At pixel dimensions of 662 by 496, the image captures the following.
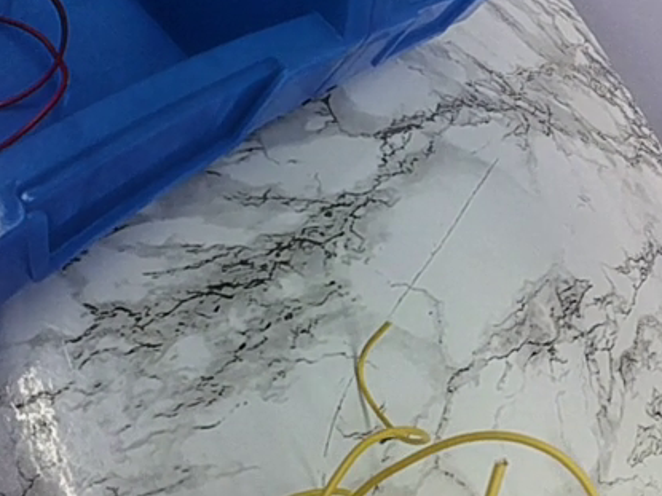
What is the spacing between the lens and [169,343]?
0.143 meters

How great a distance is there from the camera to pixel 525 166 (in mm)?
288

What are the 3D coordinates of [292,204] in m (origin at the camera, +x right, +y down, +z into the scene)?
(-0.013, -0.015, 0.188)

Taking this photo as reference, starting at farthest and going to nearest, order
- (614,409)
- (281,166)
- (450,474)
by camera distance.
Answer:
(614,409)
(281,166)
(450,474)

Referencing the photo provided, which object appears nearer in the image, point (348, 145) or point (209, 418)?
point (209, 418)

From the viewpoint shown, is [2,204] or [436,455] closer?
[2,204]

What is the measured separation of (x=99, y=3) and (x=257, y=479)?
0.171 metres

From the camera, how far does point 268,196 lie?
0.184m

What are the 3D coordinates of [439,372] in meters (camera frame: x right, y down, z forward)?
(0.039, 0.045, 0.188)

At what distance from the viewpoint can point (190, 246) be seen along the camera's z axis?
159 millimetres

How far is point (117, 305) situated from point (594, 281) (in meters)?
0.246

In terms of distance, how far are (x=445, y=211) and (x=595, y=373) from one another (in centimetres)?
11.3

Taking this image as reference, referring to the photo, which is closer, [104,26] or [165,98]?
[165,98]

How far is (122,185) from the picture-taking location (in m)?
0.116

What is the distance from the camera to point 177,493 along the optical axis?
4.94 inches

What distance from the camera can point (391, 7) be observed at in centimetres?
17.2

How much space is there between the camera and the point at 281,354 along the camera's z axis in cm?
16.0

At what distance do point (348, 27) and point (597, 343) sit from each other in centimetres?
20.3

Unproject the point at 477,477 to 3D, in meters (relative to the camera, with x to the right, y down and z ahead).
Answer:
(0.051, 0.082, 0.175)

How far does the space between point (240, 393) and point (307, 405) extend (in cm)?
2.1

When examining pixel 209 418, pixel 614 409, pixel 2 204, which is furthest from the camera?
pixel 614 409

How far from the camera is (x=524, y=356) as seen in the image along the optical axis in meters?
0.217

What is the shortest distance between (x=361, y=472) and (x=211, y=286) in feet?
0.237
